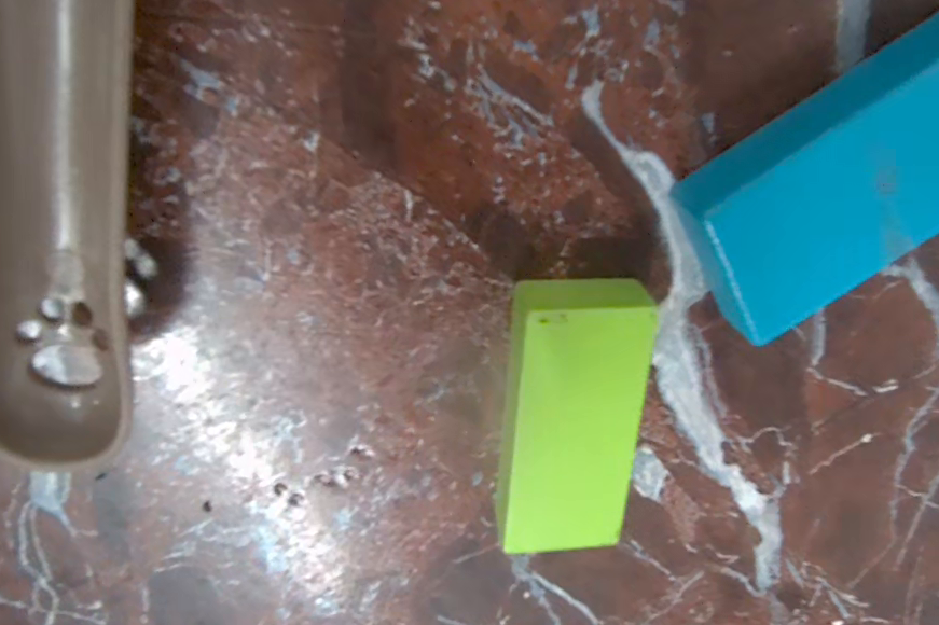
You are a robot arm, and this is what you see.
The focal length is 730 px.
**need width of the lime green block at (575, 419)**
2.6 cm.

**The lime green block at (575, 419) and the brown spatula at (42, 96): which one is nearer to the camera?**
The brown spatula.

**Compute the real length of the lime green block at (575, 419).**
5.2 cm.

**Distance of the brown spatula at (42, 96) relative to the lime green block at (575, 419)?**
9.4 cm.

